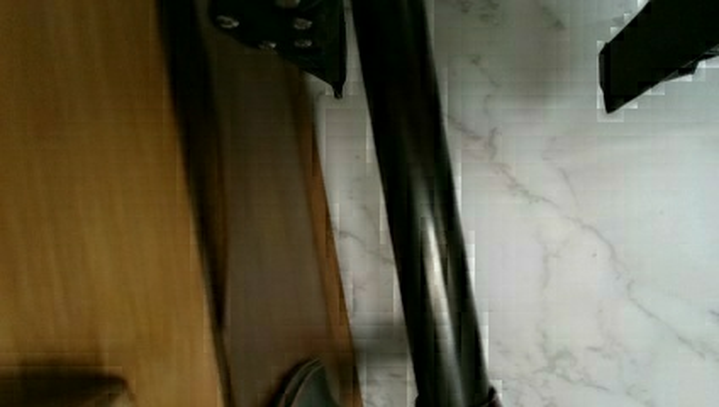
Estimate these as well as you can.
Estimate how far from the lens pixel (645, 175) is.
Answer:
About 21.6 centimeters
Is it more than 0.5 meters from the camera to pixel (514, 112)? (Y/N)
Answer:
N
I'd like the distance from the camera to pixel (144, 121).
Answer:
About 11.6 centimeters
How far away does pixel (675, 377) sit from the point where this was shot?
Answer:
About 21.7 centimeters
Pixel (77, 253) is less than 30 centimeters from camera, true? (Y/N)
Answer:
Y
